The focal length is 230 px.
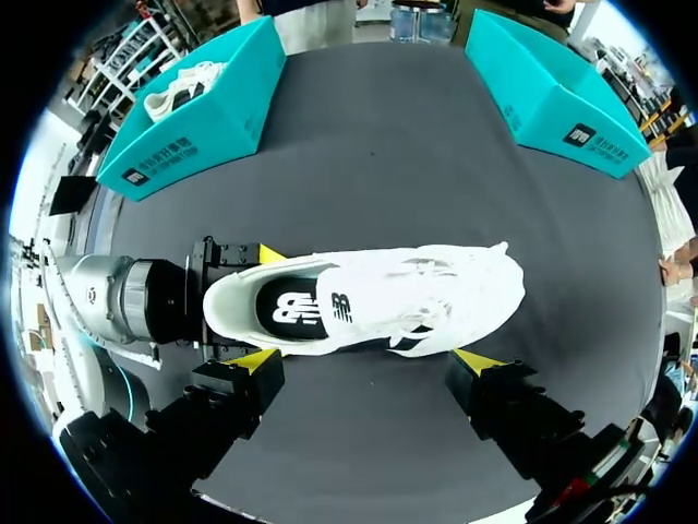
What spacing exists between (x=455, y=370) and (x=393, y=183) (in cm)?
22.7

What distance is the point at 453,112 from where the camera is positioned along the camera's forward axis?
0.911ft

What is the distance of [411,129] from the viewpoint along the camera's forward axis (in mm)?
275

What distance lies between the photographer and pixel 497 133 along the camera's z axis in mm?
269

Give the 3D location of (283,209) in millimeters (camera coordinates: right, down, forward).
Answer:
(-104, -75, 268)

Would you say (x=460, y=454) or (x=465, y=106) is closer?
(x=460, y=454)

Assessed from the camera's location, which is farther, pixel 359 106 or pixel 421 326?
pixel 359 106

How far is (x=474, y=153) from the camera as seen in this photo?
0.265m

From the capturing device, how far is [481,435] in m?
0.064

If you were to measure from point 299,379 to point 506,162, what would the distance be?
40.1cm

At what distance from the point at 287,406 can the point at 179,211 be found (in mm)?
348

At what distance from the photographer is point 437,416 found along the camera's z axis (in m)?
0.221

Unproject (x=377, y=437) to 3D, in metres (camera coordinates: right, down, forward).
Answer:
(0.014, 0.202, 0.221)

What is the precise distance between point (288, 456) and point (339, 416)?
0.365 feet

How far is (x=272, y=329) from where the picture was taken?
0.675ft

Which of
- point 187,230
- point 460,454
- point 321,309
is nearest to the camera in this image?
point 321,309

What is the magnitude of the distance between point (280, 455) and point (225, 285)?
0.253 m

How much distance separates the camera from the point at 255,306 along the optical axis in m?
0.208

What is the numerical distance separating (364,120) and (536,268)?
31.1 cm

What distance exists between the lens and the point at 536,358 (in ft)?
0.729

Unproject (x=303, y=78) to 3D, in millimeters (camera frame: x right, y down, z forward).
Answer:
(-117, -358, 308)

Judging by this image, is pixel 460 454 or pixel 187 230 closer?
pixel 460 454

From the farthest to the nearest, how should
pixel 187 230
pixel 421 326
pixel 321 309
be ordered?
pixel 187 230
pixel 421 326
pixel 321 309
